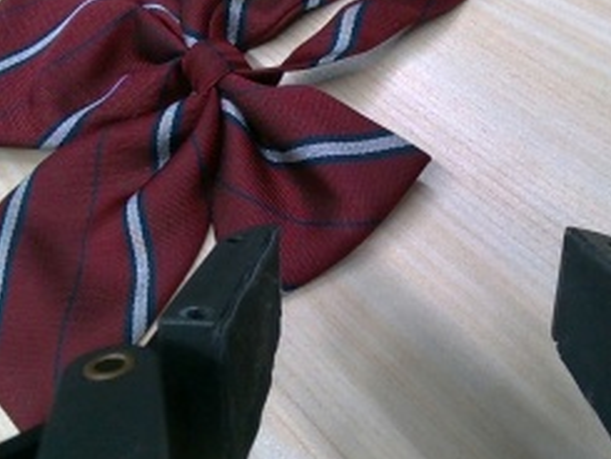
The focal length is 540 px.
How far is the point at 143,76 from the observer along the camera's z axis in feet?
0.52

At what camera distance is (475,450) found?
11.3cm

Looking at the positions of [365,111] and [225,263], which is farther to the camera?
[365,111]

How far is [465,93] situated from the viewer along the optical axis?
143 millimetres

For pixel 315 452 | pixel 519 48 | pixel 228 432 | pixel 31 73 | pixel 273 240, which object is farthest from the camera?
pixel 31 73

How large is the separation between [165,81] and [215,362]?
0.358 ft

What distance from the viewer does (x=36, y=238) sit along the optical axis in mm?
152

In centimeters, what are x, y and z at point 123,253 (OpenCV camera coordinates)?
(-4.7, 0.6, 14.8)

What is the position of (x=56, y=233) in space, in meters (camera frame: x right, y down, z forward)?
(-0.066, 0.001, 0.152)

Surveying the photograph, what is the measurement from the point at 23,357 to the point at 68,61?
0.276 ft

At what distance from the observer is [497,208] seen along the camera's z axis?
0.13 metres

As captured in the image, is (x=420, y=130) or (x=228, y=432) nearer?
(x=228, y=432)

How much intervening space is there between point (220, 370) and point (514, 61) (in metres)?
0.12

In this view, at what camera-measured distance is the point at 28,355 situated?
0.475 ft

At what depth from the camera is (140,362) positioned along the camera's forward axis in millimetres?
66

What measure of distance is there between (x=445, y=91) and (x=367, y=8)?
0.03m

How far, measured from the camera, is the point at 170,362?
0.07m

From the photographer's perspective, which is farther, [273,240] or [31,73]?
[31,73]

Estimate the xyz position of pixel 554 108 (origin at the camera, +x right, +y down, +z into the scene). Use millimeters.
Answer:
(65, -32, 135)

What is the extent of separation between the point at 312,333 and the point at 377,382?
19mm

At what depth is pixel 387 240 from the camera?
0.442 ft

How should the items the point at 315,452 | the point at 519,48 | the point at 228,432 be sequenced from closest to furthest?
the point at 228,432
the point at 315,452
the point at 519,48

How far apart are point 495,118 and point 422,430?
3.15 inches
